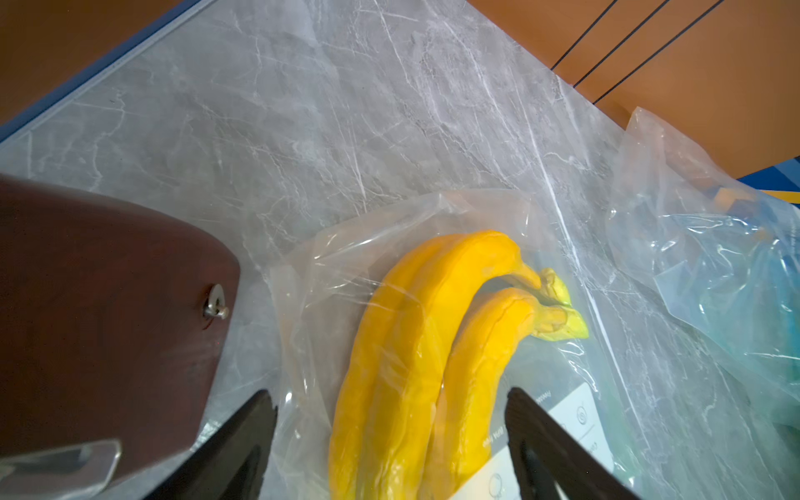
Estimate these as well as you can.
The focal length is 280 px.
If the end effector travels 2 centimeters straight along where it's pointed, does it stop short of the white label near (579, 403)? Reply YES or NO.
YES
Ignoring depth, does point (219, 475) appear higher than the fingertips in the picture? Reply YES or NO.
NO
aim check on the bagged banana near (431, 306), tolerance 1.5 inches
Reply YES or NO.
YES
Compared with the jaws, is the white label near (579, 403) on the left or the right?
Right
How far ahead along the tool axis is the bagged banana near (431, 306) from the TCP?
5.4 centimeters
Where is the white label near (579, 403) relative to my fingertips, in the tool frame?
Right 11.9 centimeters, down 7.6 centimeters, forward 5.3 centimeters
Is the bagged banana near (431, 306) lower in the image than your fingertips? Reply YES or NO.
NO
